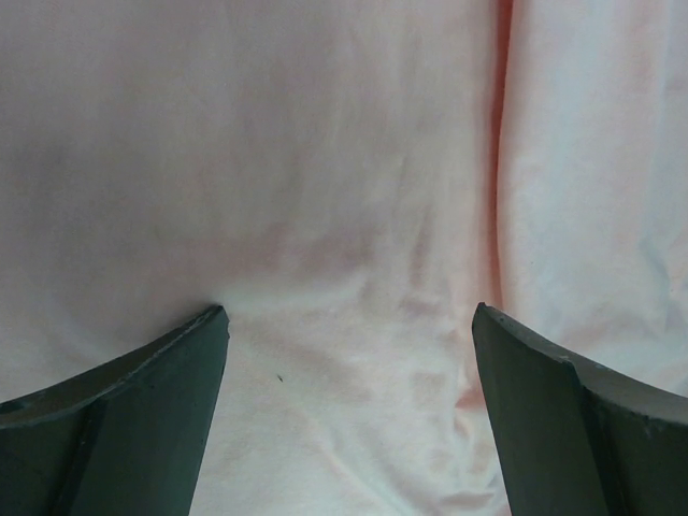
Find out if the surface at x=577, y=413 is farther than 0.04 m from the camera yes
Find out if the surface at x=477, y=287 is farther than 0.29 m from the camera no
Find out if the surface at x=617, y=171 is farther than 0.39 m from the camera no
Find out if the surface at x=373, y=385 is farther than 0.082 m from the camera yes
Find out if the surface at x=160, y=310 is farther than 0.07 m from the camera yes
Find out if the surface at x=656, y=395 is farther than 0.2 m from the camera no
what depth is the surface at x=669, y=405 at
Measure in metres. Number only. 0.070
